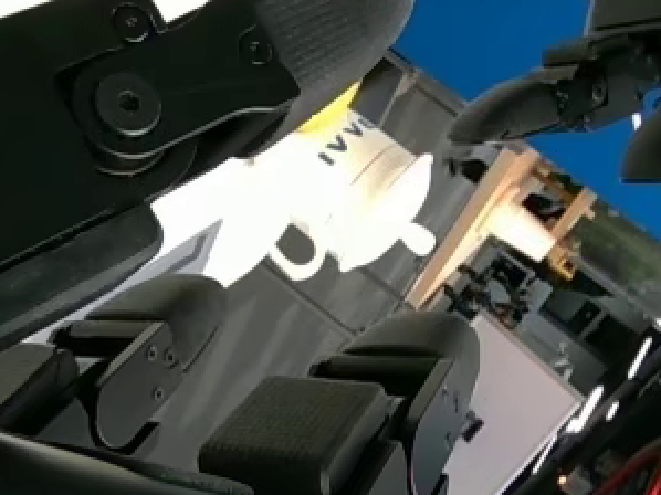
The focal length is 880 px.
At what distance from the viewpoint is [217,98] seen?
0.282 ft

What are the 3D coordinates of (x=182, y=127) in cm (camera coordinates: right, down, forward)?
(-1.4, -1.1, 8.3)

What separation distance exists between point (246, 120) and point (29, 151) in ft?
0.076

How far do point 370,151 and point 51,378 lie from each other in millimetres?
417

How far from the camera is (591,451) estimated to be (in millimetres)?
6009

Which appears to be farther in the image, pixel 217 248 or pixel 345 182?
pixel 217 248

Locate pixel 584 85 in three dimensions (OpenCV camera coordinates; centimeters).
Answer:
(10.6, -6.8, 37.1)

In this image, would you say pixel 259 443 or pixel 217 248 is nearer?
pixel 259 443

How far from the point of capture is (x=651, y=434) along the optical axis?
227.88 inches

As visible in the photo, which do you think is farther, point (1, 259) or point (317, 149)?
point (317, 149)

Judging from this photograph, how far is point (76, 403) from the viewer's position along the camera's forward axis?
121mm

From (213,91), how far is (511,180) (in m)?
1.341

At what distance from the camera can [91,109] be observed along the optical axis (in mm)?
79

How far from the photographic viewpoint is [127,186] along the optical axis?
0.266ft

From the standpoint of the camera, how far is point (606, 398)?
6.117 metres

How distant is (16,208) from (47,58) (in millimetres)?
14

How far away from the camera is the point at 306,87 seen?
0.094 metres
